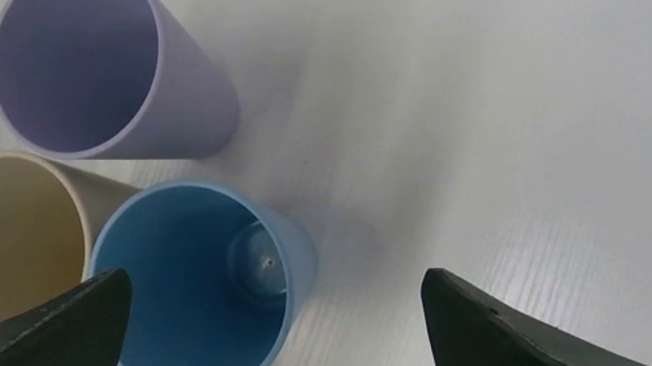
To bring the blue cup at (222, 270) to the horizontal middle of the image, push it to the right.
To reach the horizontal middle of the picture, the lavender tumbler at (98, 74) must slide right.
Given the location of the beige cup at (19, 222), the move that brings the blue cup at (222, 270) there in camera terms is 9.8 centimeters left, 3.1 centimeters up and 5.4 centimeters back.
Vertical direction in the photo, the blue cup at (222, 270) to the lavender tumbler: up.
